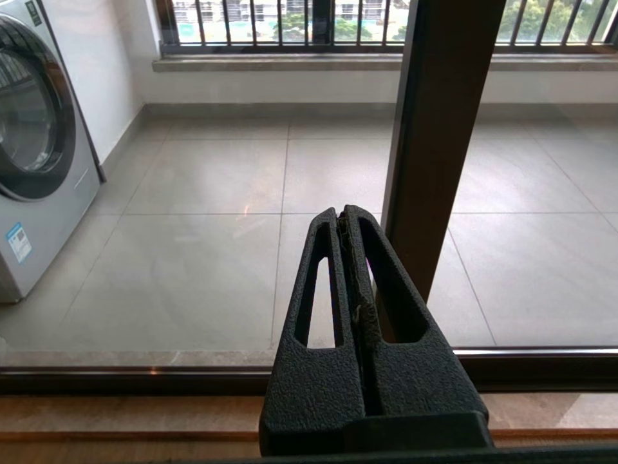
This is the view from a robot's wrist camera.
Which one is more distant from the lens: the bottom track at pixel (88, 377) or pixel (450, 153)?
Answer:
the bottom track at pixel (88, 377)
